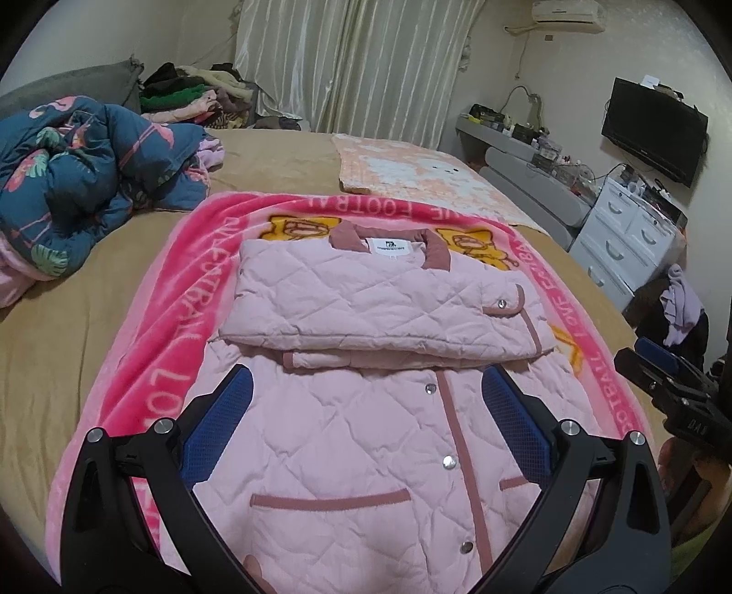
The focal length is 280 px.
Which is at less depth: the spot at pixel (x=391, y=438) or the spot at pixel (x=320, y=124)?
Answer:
The spot at pixel (x=391, y=438).
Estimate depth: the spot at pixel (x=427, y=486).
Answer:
22.1cm.
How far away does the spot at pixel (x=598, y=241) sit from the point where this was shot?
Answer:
117.9cm.
